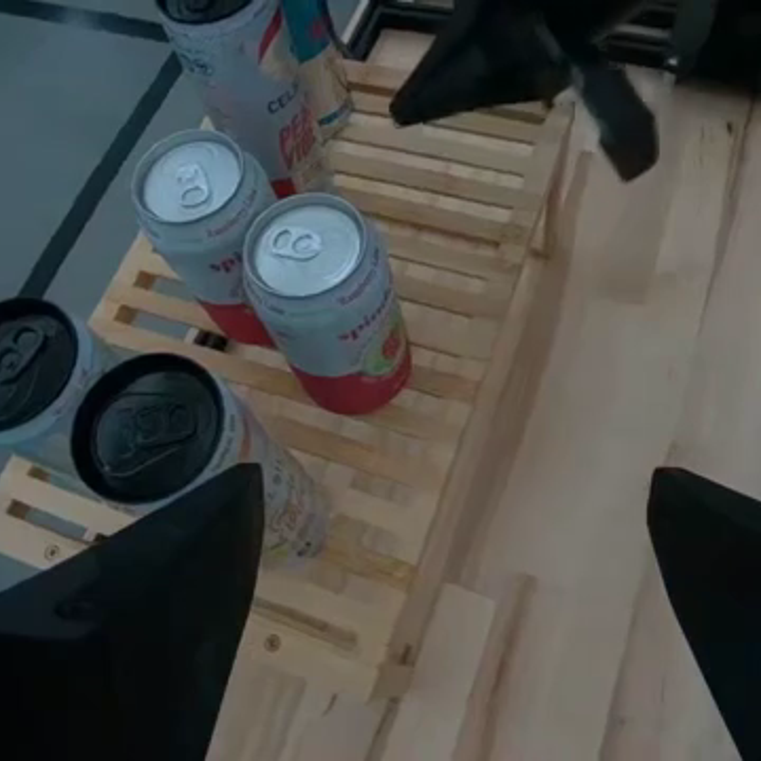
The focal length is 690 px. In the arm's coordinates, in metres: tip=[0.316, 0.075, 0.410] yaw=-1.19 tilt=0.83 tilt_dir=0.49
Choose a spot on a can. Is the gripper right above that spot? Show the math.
Can: pixel (318, 273)
Going straight down, the gripper lands at: (504, 684)
Error right in the picture ≈ -0.065 m
Error up in the picture ≈ 0.140 m
Picture right, in the arm's axes = (cos(yaw), sin(yaw)) = (cos(-1.19), sin(-1.19)) = (0.372, -0.928)
Picture up, in the arm's axes = (-sin(yaw), cos(yaw)) = (0.928, 0.372)
Move = error right · picture right + error up · picture up = -0.065 · (0.372, -0.928) + 0.140 · (0.928, 0.372) = (0.106, 0.112) m
Goal = tip + move = (0.316, 0.075) + (0.106, 0.112) = (0.422, 0.187) m
Distance to move = √(0.106² + 0.112²) = 0.154 m
Lined up (within 0.02 m)? 0.154 ≥ 0.02, so no
